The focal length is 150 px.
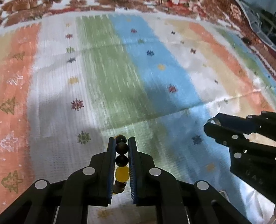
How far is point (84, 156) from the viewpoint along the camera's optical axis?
0.21m

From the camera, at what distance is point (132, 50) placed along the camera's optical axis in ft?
1.17

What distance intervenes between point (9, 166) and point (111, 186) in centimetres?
20.8

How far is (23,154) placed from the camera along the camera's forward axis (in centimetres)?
18.2

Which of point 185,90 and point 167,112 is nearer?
point 167,112

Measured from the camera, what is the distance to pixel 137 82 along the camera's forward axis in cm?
30.6

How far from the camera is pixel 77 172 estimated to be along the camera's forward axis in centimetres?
7.6

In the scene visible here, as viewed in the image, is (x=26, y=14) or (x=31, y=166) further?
(x=26, y=14)

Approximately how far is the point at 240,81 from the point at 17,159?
0.59 metres

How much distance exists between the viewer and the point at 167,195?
6.4 cm

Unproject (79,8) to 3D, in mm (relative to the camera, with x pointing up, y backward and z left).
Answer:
(384, -442, 206)

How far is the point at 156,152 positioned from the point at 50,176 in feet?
0.54

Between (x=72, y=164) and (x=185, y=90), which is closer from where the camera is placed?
(x=72, y=164)

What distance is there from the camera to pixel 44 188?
0.06 meters

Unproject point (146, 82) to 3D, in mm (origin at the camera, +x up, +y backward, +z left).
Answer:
(61, -311, -17)

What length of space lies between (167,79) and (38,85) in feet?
0.88

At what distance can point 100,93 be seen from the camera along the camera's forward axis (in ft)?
0.90
